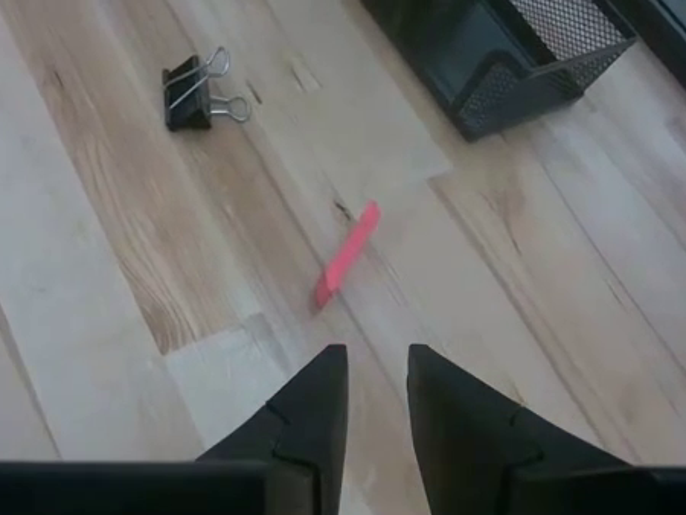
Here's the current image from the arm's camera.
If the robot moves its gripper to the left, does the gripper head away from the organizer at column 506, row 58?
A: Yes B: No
A
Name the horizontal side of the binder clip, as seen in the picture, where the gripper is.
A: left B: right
B
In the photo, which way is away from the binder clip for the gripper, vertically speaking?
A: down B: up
A
